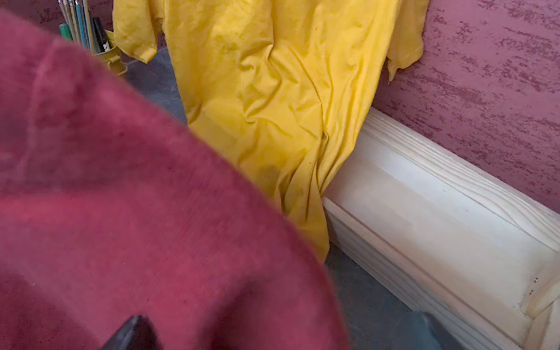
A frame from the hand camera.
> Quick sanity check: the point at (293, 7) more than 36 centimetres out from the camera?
Yep.
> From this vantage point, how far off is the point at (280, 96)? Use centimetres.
Around 56.5 centimetres.
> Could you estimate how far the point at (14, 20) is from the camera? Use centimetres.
Around 7.4 centimetres.
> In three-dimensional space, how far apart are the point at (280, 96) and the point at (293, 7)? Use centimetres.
Around 13.1 centimetres.
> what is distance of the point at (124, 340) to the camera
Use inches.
Around 3.3 inches.
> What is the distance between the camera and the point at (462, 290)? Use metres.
Around 0.486 metres.
